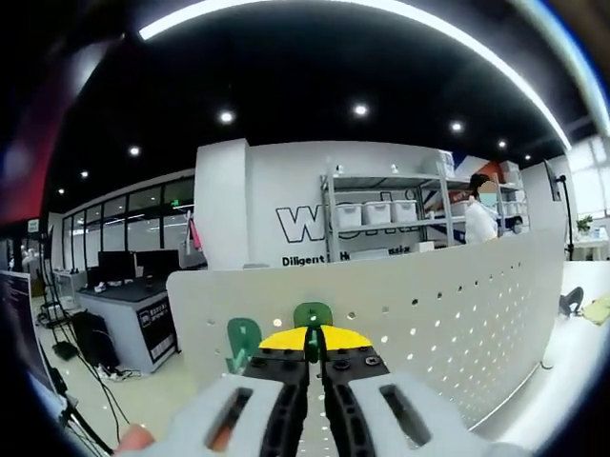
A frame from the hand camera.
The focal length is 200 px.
How much farther the surface at [440, 118] is than the green hook seen at [313, 311] from the camera: 215 cm.
Comparing the white perforated mounting plate seen at [448, 305] and the surface at [296, 156], the more distant object is the surface at [296, 156].
Between the surface at [454, 327] and the surface at [480, 212], the greater distance from the camera belongs to the surface at [480, 212].
The distance of the green hook seen at [313, 311] from the white perforated mounting plate seen at [448, 305] is about 12 cm.
The scene depth at the surface at [166, 228] is 288 cm.
The estimated distance from the surface at [160, 238] to the surface at [454, 327] is 389 cm.
